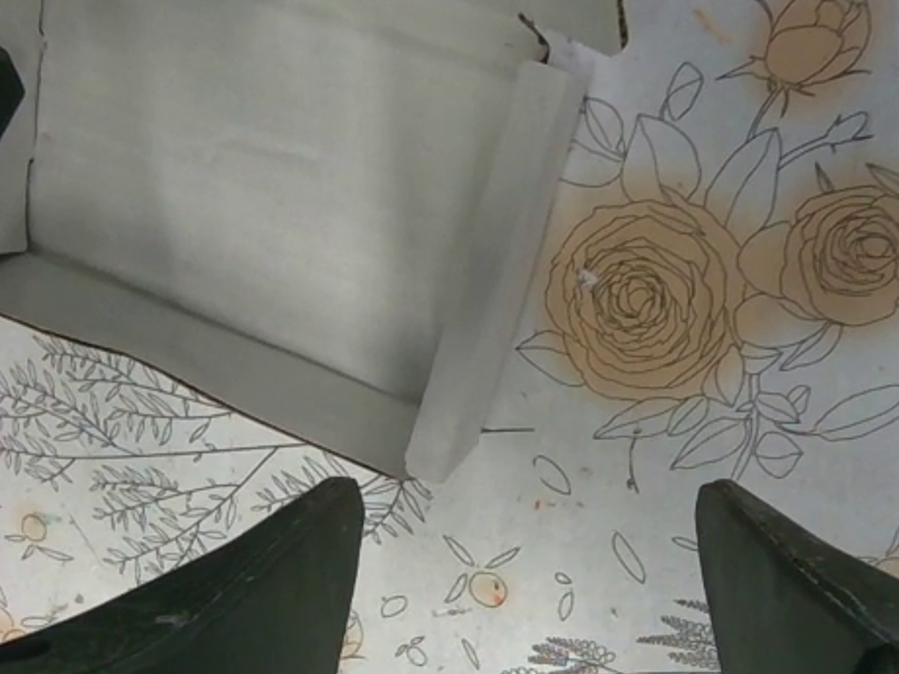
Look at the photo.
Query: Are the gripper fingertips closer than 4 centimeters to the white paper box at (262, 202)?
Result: No.
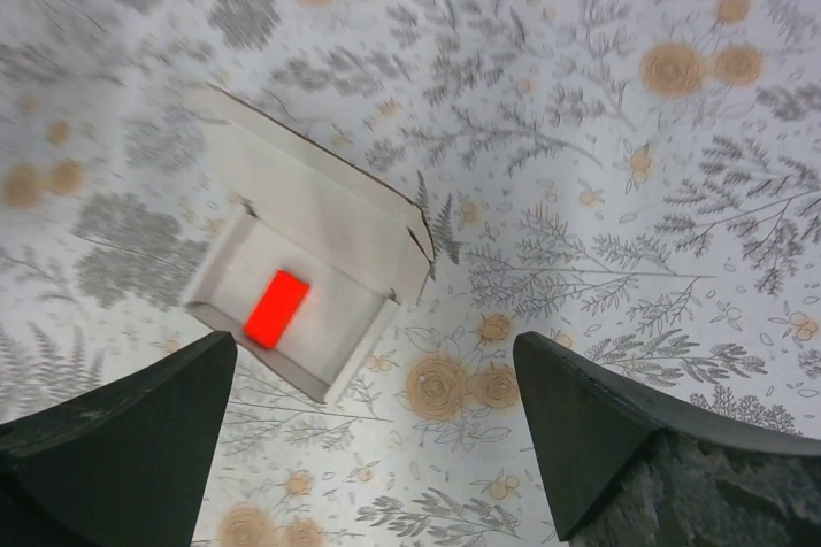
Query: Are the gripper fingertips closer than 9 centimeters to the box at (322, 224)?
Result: No.
